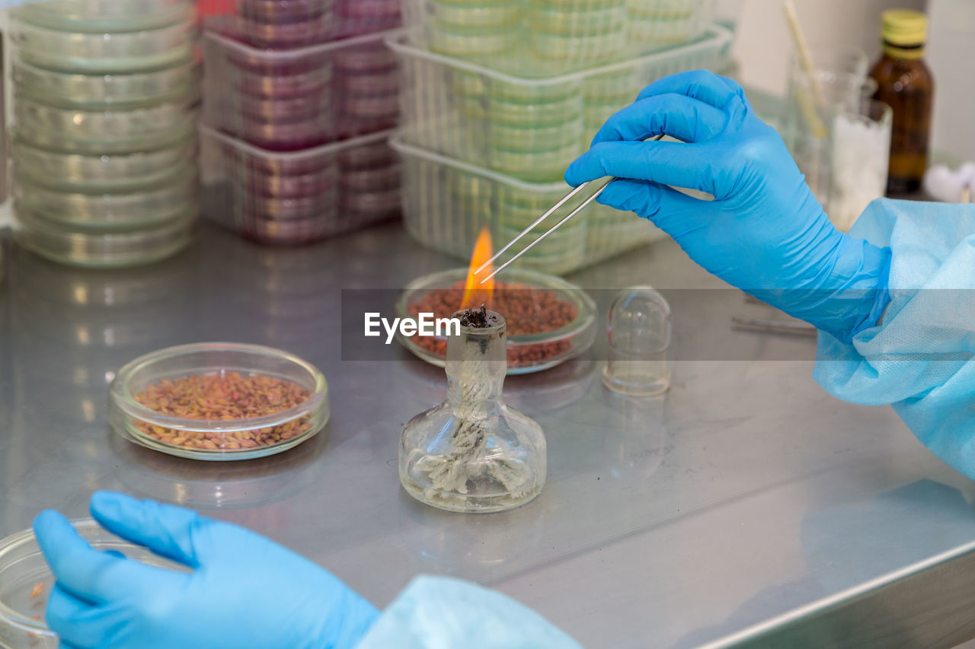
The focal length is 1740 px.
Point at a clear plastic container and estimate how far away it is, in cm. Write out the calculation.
Location: (526, 104)
Edges: (404, 119), (720, 58)
Size in the image = √((720 − 404)² + (119 − 58)²) = 322 px
True size ≈ 18.4 cm
Depth = focal length × true size / size in the image = 1740 × 18.4 / 322 = 99.4 cm
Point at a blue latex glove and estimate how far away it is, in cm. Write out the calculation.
Location: (744, 203)
Edges: (618, 112), (878, 316)
Size in the image = √((878 − 618)² + (316 − 112)²) = 330 px
True size ≈ 15.9 cm
Depth = focal length × true size / size in the image = 1740 × 15.9 / 330 = 83.8 cm
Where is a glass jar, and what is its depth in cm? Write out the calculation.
Location: (474, 430)
Edges: (470, 512), (481, 307)
Size in the image = √((481 − 470)² + (512 − 307)²) = 205 px
True size ≈ 9.4 cm
Depth = focal length × true size / size in the image = 1740 × 9.4 / 205 = 79.8 cm
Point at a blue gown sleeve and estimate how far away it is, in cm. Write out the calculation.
Location: (460, 620)
Edges: (380, 616), (579, 645)
Size in the image = √((579 − 380)² + (645 − 616)²) = 201 px
True size ≈ 7.6 cm
Depth = focal length × true size / size in the image = 1740 × 7.6 / 201 = 65.8 cm
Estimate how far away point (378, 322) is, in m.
0.96
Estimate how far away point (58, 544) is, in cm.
67.0
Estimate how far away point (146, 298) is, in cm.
97.8
